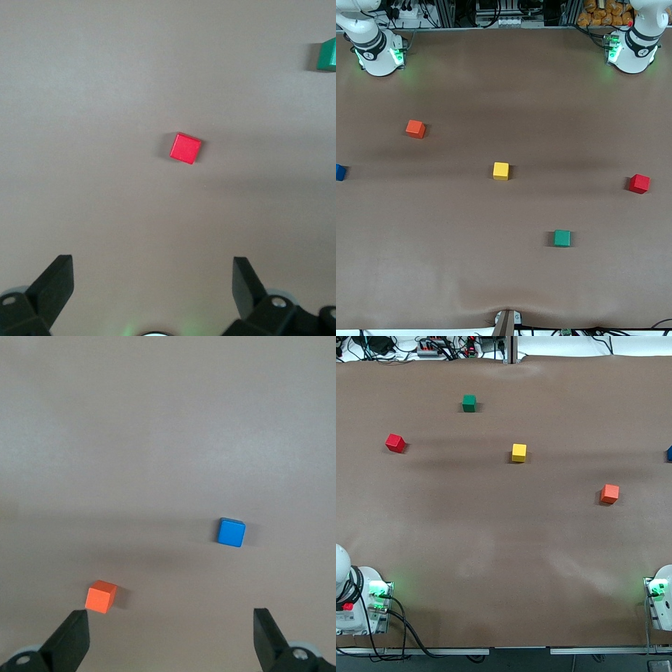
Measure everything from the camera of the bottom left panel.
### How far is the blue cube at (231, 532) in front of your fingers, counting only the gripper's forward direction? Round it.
42 centimeters

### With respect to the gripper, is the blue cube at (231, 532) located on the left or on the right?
right

